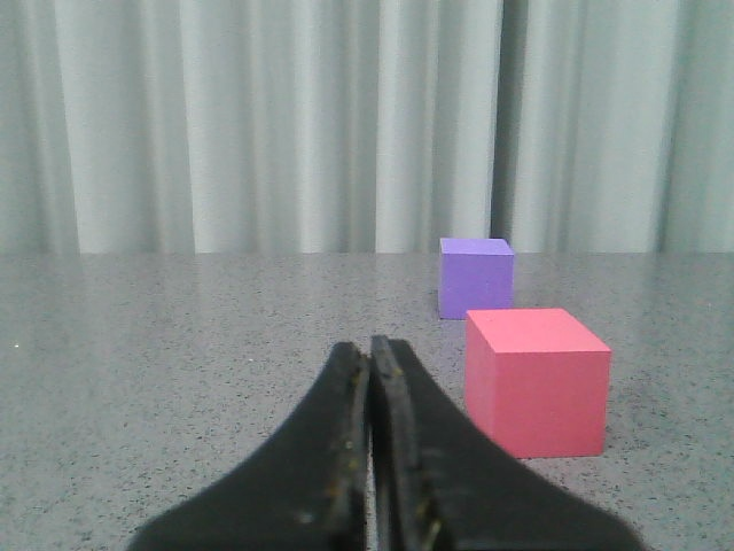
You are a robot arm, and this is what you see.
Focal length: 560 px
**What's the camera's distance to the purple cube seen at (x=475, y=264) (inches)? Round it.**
It's about 19 inches away.

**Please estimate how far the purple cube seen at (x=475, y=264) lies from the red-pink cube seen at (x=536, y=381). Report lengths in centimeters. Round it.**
They're about 20 centimeters apart.

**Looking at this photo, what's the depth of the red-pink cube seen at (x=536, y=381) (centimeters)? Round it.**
Close to 29 centimeters.

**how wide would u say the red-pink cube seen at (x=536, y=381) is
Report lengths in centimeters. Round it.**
Roughly 8 centimeters.

